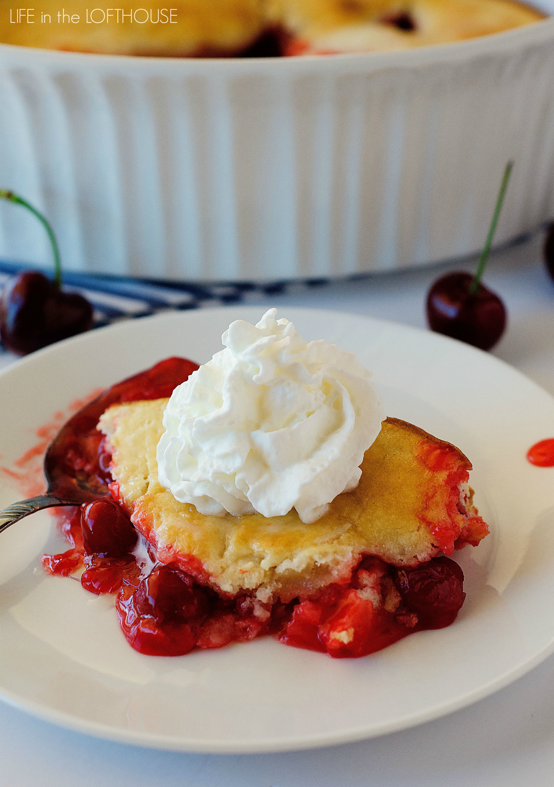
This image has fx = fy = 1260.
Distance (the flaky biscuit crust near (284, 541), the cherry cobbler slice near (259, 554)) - 0.8 cm
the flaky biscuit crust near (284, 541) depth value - 35.3 cm
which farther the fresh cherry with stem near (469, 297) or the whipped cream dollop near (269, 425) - the fresh cherry with stem
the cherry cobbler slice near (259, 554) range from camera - 35.3 cm
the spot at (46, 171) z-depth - 49.7 cm
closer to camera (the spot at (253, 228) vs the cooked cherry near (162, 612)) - the cooked cherry near (162, 612)
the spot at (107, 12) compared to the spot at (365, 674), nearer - the spot at (365, 674)
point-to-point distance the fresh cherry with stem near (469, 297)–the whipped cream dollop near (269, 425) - 16.4 cm
